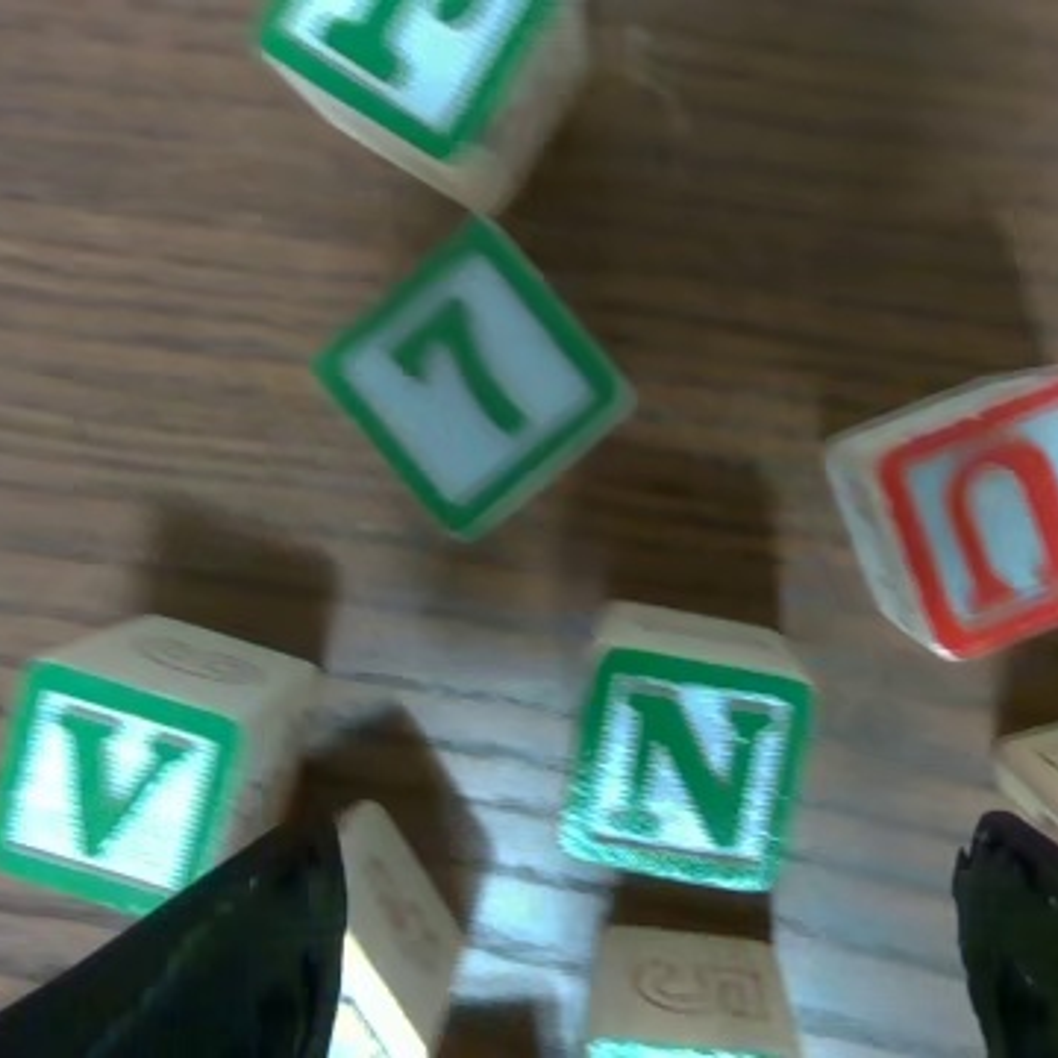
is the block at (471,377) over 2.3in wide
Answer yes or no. No.
